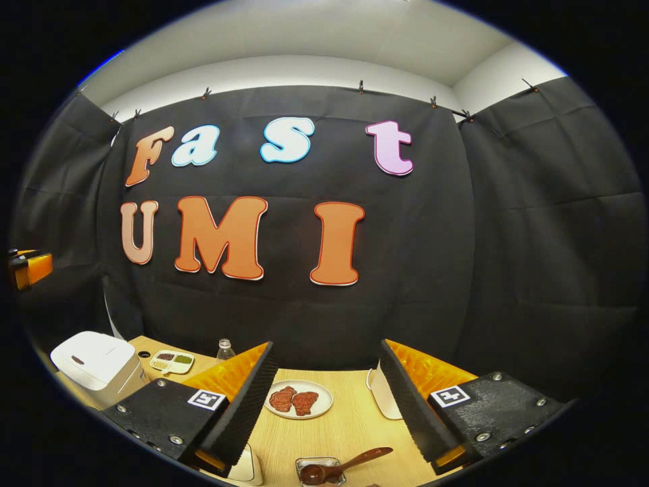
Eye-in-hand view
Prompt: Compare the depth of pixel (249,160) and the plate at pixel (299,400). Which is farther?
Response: Pixel (249,160)

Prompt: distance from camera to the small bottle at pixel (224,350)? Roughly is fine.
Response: 451mm

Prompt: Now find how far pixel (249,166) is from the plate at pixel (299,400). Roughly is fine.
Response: 866mm

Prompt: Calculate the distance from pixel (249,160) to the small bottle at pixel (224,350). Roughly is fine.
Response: 692mm

